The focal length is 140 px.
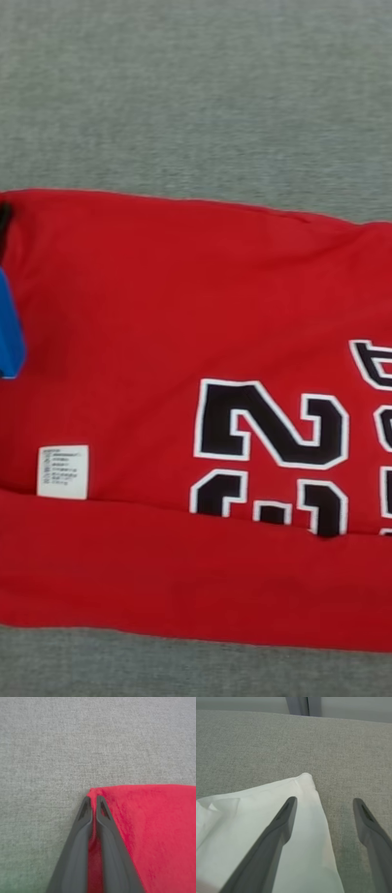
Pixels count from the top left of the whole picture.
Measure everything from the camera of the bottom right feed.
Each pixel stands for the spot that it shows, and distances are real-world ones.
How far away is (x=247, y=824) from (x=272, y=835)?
7.2 cm

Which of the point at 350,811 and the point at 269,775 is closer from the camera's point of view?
the point at 350,811

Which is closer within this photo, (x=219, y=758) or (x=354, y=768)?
(x=354, y=768)

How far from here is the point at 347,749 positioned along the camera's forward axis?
6.15 inches

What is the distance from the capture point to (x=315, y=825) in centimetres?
13.0

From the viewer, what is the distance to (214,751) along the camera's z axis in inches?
7.36

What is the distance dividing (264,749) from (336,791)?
0.098m

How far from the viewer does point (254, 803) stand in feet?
0.485

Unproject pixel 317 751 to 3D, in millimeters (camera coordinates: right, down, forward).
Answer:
(26, -51, 162)

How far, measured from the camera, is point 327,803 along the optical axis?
0.137 m

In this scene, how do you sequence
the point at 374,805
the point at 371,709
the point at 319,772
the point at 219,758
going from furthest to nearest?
the point at 371,709 > the point at 219,758 > the point at 319,772 > the point at 374,805

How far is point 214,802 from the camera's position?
0.474 ft

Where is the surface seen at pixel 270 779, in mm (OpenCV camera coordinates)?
(-23, -16, 158)

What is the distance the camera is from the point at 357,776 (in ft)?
0.462

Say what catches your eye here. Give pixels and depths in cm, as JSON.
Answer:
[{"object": "dark post", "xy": [299, 701], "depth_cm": 43.1}, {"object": "sleeve", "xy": [257, 827], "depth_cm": 14.0}]

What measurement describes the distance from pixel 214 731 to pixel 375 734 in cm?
20.3

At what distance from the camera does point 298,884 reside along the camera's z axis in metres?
0.117

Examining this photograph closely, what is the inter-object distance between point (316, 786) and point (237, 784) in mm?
81
